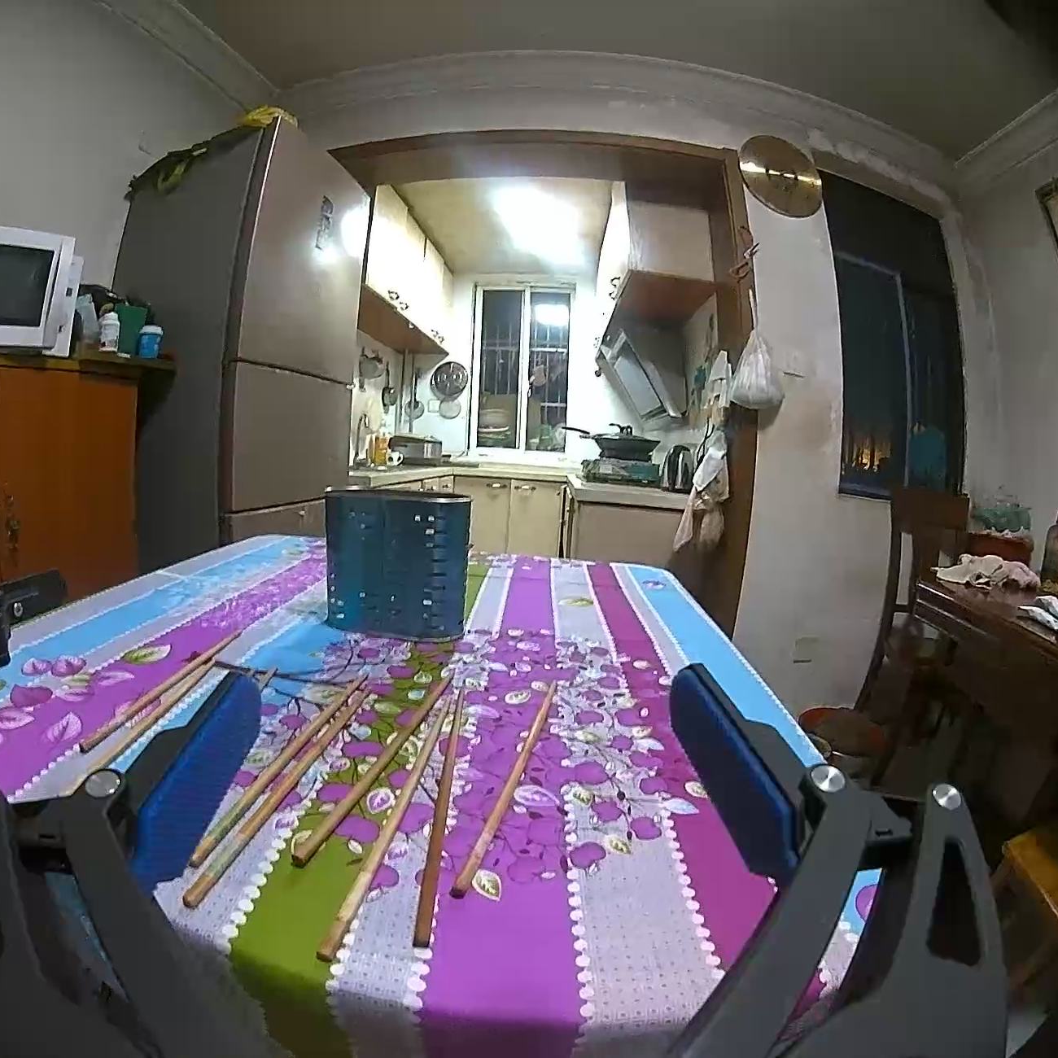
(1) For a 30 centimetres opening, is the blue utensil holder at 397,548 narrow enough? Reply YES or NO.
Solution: YES.
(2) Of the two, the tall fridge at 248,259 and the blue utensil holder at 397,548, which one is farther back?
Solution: The tall fridge.
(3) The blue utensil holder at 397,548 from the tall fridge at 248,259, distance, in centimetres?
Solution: Approx. 91.0 centimetres.
